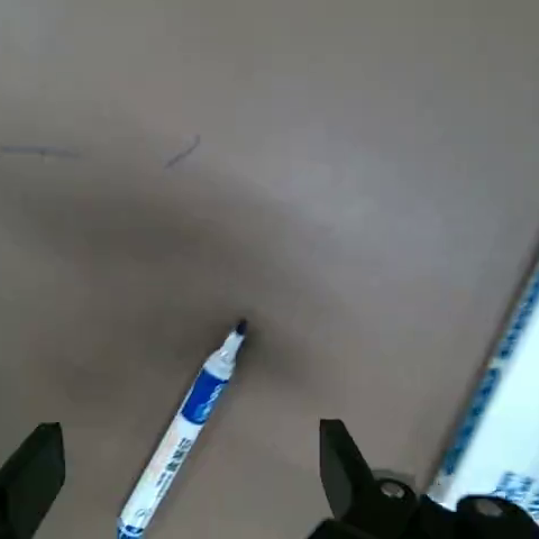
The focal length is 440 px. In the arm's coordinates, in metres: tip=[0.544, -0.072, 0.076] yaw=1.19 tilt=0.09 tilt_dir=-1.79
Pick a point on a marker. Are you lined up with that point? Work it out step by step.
Marker: at (184, 422)
Where the gripper would land: (213, 363)
Gap right in the image ≈ -0.014 m
Gap up in the image ≈ -0.032 m
Image right, in the arm's axes = (cos(yaw), sin(yaw)) = (cos(1.19), sin(1.19)) = (0.372, 0.928)
Image up, in the arm's axes = (-sin(yaw), cos(yaw)) = (-0.928, 0.372)
Move = gap right · image right + gap up · image up = -0.014 · (0.372, 0.928) + (-0.032) · (-0.928, 0.372) = (0.024, -0.025) m
Goal = tip + move = (0.544, -0.072) + (0.024, -0.025) = (0.568, -0.097) m
Length of the move = √(0.024² + (-0.025)²) = 0.035 m
Lined up (within 0.02 m)? 0.035 ≥ 0.02, so no
